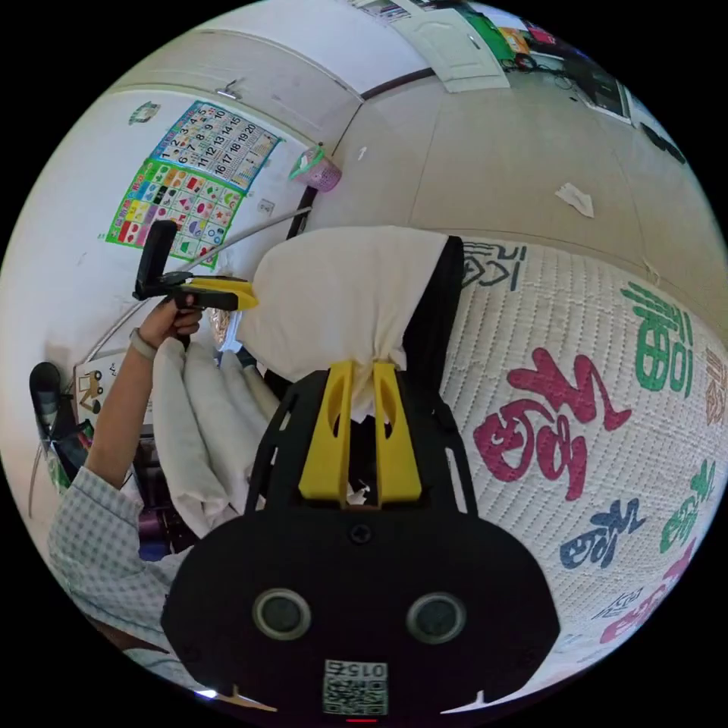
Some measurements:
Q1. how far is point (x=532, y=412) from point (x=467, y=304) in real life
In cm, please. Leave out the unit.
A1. 9.1

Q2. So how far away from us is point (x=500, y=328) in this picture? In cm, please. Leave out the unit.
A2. 13.1

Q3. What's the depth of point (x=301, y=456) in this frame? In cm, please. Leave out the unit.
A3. 6.8

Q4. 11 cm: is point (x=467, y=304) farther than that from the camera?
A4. yes

